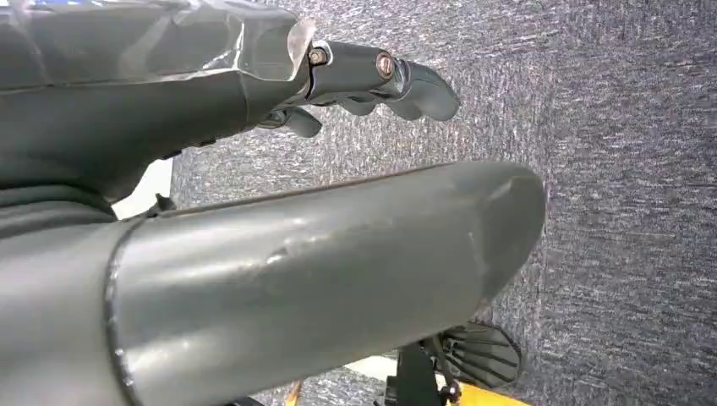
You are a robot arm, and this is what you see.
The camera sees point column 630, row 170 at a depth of 491 mm.
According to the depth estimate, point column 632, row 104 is 494 mm from the camera.
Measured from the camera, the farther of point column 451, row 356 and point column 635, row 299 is point column 451, row 356.
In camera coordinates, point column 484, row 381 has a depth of 572 mm.
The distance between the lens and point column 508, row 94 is 585 mm.
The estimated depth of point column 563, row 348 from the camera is 524 mm.
